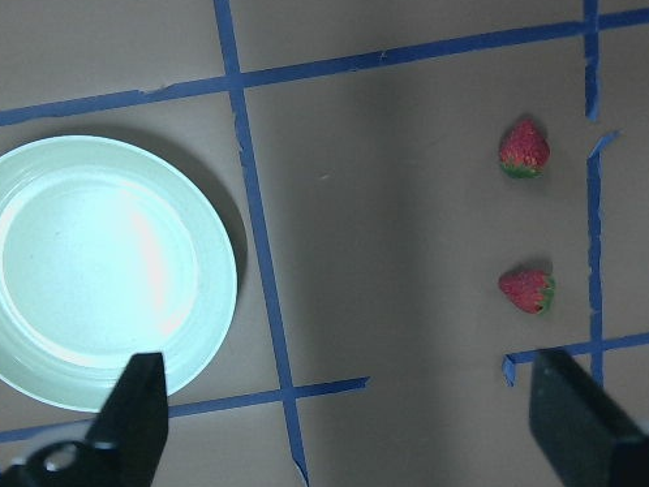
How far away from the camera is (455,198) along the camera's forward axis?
1.408ft

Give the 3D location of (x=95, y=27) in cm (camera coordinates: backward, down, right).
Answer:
(-37.6, -13.7, -14.5)

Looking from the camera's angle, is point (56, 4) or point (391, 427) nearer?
point (56, 4)

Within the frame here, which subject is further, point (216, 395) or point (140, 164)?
point (216, 395)

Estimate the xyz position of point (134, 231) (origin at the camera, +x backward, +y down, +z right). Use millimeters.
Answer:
(-413, -8, -130)

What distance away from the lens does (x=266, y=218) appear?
423 millimetres

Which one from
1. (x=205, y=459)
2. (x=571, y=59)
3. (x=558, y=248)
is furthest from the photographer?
(x=205, y=459)

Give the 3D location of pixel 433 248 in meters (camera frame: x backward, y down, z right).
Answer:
(-0.439, 0.003, 0.078)

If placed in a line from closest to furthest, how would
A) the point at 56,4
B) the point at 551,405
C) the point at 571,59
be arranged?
the point at 551,405
the point at 56,4
the point at 571,59

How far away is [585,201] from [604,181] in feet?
0.059

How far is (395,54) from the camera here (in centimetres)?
39.5

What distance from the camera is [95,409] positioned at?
17.03 inches

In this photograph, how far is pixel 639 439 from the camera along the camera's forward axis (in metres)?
0.111

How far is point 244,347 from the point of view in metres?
0.452

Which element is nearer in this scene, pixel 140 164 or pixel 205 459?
pixel 140 164

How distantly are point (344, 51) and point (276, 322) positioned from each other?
19.7 cm

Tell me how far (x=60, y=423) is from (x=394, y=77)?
0.354m

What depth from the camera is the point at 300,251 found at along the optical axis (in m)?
0.433

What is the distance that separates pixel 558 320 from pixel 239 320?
0.781 ft

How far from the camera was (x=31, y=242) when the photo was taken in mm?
411

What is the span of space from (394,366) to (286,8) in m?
0.268

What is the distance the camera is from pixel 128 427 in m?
0.114

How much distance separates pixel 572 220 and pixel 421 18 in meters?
0.180
